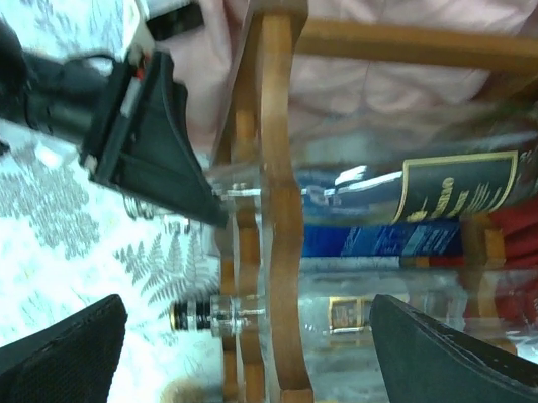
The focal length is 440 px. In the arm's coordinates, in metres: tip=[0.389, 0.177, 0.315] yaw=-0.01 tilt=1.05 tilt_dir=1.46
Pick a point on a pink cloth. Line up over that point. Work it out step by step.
Pink cloth: at (338, 85)
Where the gripper would land: (200, 313)
Offset right in the image ≈ 0.105 m
Offset up in the image ≈ 0.187 m
Image right, in the arm's axes = (cos(yaw), sin(yaw)) = (cos(-0.01), sin(-0.01)) = (1.000, -0.010)
Image up, in the arm's axes = (-sin(yaw), cos(yaw)) = (0.010, 1.000)
Move = offset right * image right + offset up * image up = 0.105 * (1.000, -0.010) + 0.187 * (0.010, 1.000) = (0.107, 0.186) m
Target = tip + move = (0.389, 0.177) + (0.107, 0.186) = (0.496, 0.363) m
Length of the move = sqrt(0.107^2 + 0.186^2) = 0.215 m
Already lined up (within 0.02 m)? 0.215 >= 0.02, so no
